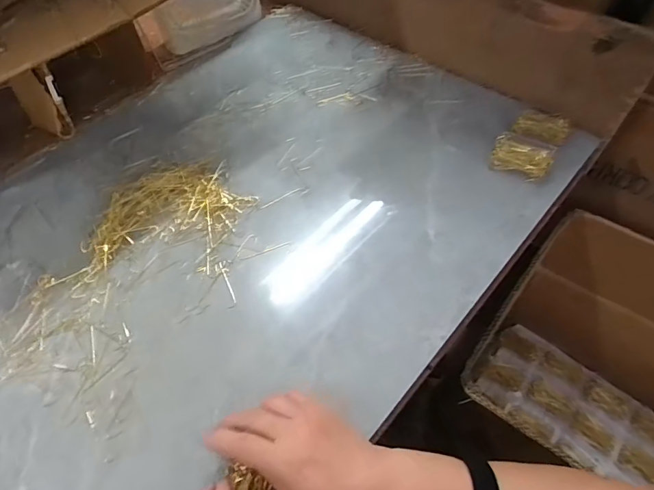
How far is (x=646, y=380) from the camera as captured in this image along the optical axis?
756 mm

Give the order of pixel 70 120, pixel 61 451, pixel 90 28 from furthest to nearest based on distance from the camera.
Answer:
pixel 70 120, pixel 90 28, pixel 61 451

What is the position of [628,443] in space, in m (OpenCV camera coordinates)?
(0.541, 0.356, 0.780)

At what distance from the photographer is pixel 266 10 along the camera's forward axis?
0.900m

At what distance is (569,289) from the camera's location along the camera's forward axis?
29.13 inches

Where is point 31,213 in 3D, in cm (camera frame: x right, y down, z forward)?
(-38.3, -4.1, 56.4)

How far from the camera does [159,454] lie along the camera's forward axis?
0.391m

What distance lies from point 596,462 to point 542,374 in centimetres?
16.3

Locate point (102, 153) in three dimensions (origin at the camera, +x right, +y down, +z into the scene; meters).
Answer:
(-0.321, -0.131, 0.623)

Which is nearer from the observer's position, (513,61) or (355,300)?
(355,300)

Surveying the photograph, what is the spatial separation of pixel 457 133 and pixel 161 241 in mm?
427

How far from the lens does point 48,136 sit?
0.649m

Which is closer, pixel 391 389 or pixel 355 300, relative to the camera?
pixel 391 389

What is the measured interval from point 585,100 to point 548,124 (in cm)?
8.9

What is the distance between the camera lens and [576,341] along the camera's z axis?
2.691 ft

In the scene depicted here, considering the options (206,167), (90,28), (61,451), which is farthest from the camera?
(206,167)

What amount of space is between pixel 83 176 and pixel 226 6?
1.404 ft

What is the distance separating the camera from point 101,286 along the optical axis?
1.627 feet

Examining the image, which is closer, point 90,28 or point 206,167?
point 90,28

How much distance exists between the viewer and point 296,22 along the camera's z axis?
2.647 feet

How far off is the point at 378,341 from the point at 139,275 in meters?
0.284

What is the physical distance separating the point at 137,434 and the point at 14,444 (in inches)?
4.62

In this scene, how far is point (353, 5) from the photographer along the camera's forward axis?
30.82 inches
